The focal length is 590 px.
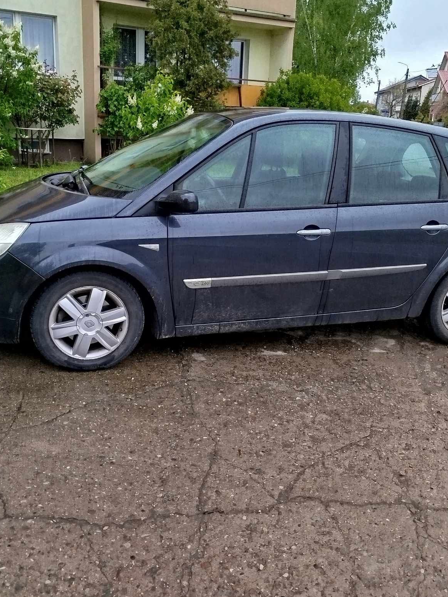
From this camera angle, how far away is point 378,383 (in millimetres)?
4046

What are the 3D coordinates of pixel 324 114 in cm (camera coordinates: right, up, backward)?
(73, 133, -426)

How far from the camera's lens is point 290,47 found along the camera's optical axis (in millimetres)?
19016

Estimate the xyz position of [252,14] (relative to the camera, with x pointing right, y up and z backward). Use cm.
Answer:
(86, 866, -1786)

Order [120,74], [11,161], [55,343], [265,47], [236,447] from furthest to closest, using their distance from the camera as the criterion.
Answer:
1. [265,47]
2. [120,74]
3. [11,161]
4. [55,343]
5. [236,447]

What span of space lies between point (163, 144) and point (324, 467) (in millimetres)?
2672

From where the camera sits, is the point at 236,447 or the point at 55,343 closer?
the point at 236,447

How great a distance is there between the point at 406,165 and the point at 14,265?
9.47 ft

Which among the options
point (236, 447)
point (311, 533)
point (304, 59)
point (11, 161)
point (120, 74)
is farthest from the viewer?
point (304, 59)

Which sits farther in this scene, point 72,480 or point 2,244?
point 2,244

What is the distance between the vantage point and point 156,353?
4242 millimetres

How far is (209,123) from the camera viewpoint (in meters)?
4.39

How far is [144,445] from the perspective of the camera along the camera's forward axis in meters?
3.13

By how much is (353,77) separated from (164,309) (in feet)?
107

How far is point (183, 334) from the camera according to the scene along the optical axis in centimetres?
403

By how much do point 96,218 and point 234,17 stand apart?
1590cm

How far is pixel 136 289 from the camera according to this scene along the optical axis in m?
3.89

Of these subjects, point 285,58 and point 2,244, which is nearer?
point 2,244

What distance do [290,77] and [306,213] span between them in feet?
45.1

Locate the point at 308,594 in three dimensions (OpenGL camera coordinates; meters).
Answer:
(0.32, -1.13, -2.28)

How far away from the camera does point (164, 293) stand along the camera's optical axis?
3874 mm

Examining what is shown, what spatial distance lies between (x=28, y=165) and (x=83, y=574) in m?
13.8

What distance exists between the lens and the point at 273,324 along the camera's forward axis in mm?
4224
